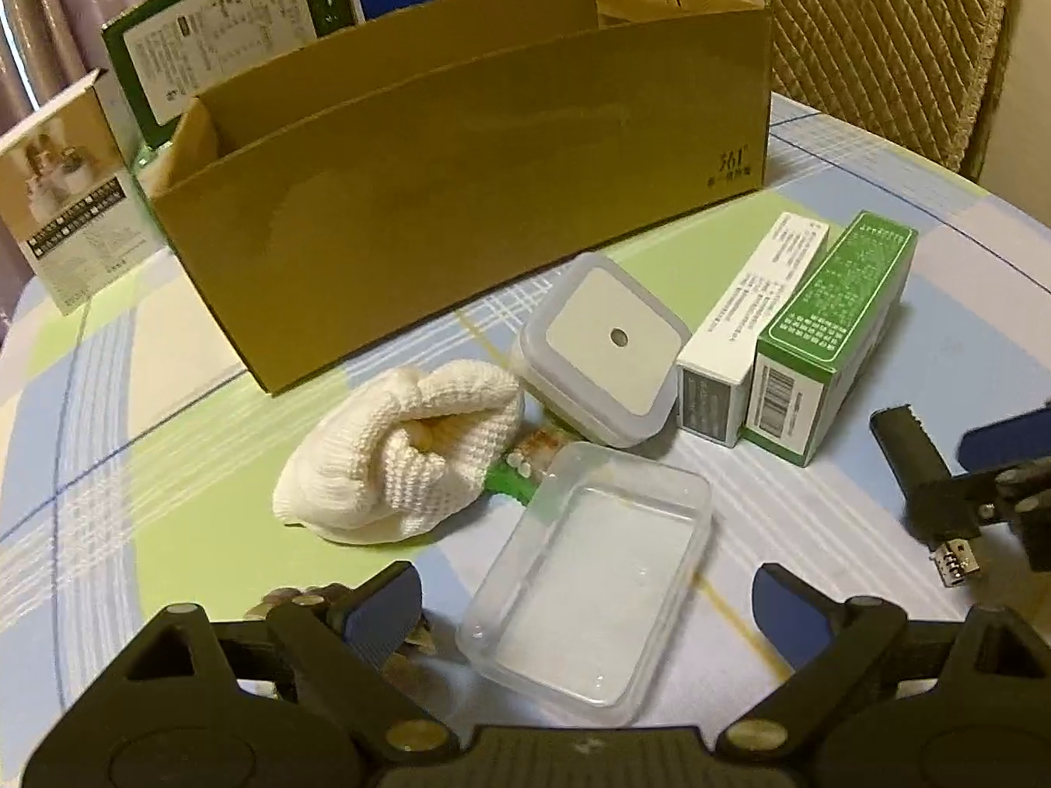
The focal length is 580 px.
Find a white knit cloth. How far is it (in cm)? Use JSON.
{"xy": [402, 457], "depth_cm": 18.6}
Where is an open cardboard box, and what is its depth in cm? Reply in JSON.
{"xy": [464, 154], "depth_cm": 23.8}
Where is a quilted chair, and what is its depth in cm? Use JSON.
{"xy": [884, 37], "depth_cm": 64.6}
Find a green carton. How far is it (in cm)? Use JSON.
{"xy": [837, 325], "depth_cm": 19.1}
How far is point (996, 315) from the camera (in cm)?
26.8
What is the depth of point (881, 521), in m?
0.203
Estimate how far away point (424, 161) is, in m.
0.230
